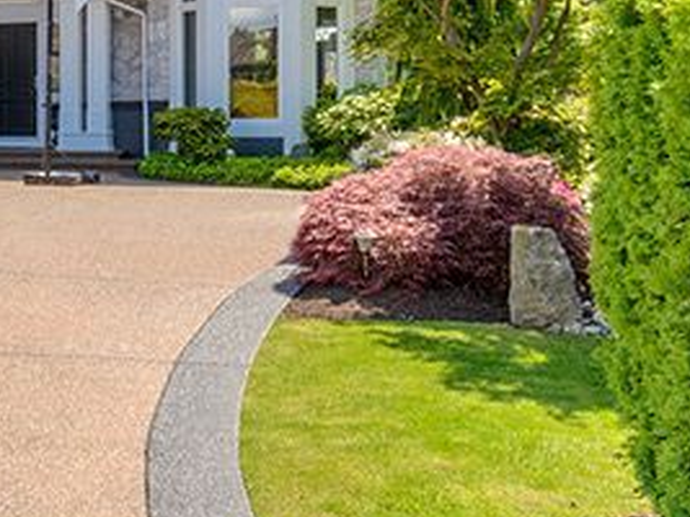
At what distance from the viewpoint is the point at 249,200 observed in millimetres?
17575

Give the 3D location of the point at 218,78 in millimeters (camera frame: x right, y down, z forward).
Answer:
(-1879, -2678, 24423)

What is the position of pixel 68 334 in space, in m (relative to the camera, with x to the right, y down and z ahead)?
(-1.49, 0.42, 8.82)

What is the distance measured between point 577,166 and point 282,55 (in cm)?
1047

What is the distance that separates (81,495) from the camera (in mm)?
5756

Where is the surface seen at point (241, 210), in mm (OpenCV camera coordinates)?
(-1003, -461, 15886)

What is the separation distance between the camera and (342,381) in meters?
8.03

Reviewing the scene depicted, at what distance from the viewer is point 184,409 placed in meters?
7.10

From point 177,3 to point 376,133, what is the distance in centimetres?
569

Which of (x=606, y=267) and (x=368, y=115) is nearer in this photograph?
(x=606, y=267)

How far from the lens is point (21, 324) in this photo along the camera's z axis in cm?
906

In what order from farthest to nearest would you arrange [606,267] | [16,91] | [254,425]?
[16,91] → [254,425] → [606,267]

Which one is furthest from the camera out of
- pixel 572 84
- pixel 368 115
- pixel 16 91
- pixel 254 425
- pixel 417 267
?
pixel 16 91

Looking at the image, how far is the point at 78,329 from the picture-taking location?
29.5ft

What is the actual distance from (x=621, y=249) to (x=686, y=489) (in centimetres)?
79

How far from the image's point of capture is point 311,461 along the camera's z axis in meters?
6.43

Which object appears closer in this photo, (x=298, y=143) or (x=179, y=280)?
(x=179, y=280)

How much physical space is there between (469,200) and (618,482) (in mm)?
4629

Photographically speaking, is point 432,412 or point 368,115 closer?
point 432,412

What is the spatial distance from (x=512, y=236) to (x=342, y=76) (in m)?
14.5

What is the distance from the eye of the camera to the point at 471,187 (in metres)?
10.9

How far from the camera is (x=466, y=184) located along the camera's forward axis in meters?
10.9

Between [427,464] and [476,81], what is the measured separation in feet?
40.2
